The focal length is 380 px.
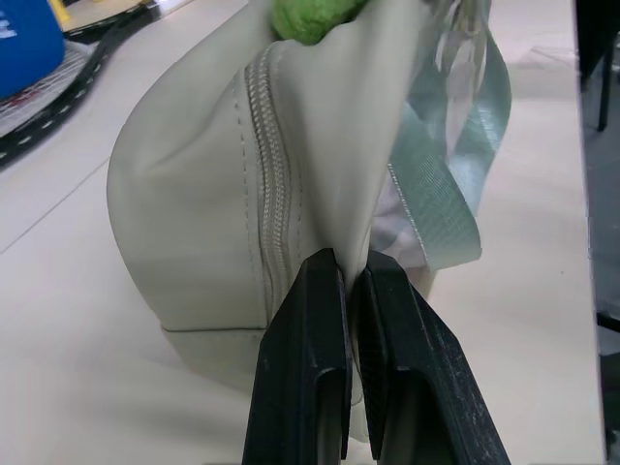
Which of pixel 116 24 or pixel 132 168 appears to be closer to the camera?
pixel 132 168

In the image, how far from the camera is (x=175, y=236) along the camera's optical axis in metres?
0.110

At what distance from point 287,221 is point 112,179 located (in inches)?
2.00

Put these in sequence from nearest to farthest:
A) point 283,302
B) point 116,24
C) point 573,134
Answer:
point 283,302
point 573,134
point 116,24

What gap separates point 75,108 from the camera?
1.260ft

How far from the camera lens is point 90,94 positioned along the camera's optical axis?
410 mm

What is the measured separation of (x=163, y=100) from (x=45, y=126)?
13.03 inches

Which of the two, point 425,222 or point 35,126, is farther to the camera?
point 35,126

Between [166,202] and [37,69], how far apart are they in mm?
425

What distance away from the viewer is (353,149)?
0.086 meters

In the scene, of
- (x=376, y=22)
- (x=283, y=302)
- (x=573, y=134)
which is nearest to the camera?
(x=283, y=302)

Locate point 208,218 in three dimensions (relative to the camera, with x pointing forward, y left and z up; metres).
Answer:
(0.108, 0.029, 0.005)

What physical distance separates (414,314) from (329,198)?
0.112ft

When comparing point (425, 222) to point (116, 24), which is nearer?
point (425, 222)

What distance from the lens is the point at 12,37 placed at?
37.6cm

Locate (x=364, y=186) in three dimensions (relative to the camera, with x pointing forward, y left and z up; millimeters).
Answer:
(84, -12, 11)

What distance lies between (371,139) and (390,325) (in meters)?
0.042

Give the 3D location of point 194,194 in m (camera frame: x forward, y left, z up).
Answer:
(0.106, 0.032, 0.012)

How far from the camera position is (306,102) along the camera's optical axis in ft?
0.301

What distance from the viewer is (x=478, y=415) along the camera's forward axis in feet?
0.185

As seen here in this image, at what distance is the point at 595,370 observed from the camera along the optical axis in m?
0.183

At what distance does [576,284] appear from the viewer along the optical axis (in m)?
0.215

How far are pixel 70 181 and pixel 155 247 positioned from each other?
25.8cm
